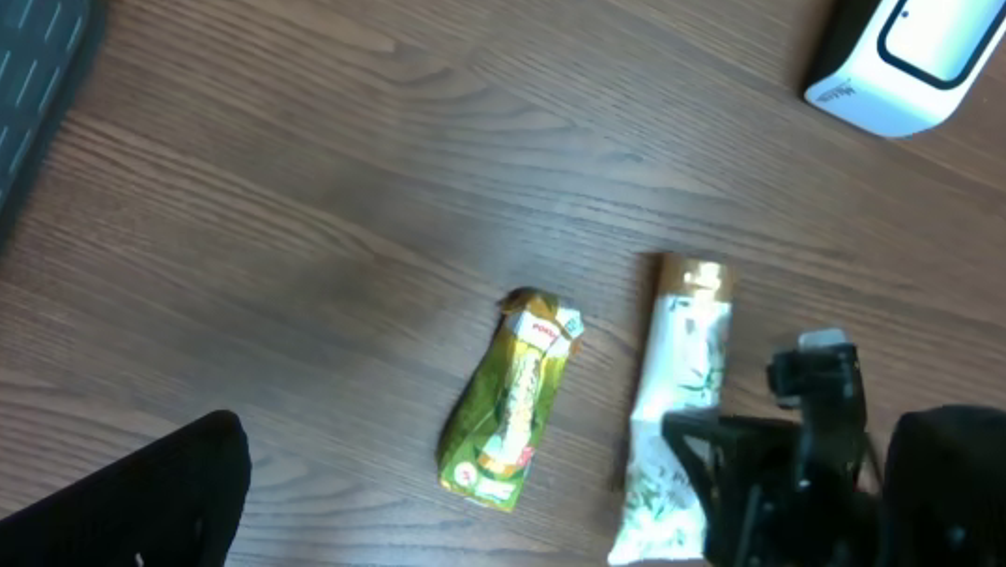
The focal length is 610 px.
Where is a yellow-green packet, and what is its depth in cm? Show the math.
Pixel: (502, 414)
Opposite edges: (469, 496), (546, 294)
Apparent span = sqrt((546 - 469)^2 + (496 - 294)^2) = 216 px
Real span: about 13.6 cm
Depth = focal length * real span / apparent span = 610 * 13.6 / 216 = 38.4 cm
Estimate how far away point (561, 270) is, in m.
0.428
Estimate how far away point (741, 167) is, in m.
0.451
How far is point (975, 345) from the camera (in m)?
0.496
